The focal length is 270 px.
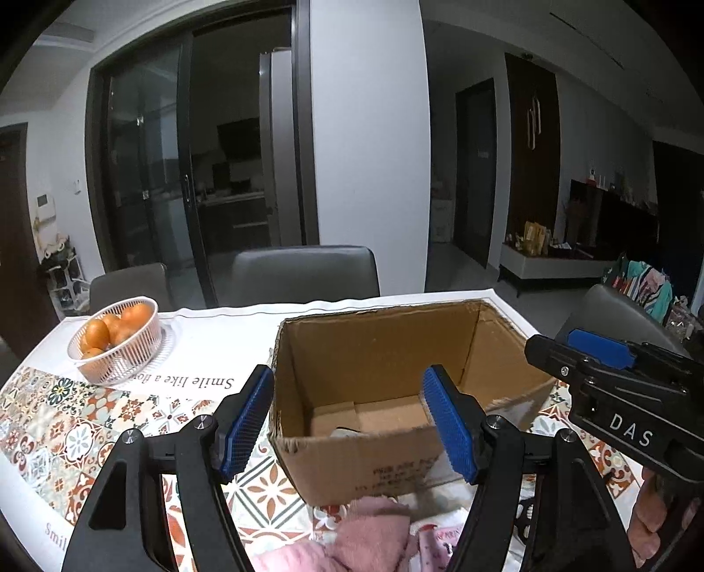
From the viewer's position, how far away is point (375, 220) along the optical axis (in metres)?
1.352

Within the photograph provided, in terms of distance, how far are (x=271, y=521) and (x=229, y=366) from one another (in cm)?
28.5

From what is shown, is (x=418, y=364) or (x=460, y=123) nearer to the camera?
(x=418, y=364)

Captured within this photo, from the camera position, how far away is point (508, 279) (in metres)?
2.281

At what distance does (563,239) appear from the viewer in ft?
6.837

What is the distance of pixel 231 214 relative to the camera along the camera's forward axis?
305.3 cm

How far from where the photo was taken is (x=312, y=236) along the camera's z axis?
1.374m

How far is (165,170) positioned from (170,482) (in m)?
1.641

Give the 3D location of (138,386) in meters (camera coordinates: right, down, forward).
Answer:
(-0.384, 0.158, 0.365)

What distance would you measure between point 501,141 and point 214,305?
9.213 feet

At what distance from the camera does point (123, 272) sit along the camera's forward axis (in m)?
0.611

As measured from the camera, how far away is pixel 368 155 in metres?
1.192

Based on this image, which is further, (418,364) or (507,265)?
(507,265)

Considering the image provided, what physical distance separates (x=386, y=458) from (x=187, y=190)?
1623 millimetres

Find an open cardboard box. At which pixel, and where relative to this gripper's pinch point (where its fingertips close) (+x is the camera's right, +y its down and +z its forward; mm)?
(387, 352), offset (45, 26, 176)

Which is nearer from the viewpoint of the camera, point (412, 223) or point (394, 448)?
point (394, 448)

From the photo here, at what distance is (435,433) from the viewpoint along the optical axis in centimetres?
16.2

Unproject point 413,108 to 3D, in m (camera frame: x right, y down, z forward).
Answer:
(0.325, -0.953, 1.079)

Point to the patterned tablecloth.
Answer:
(66, 422)
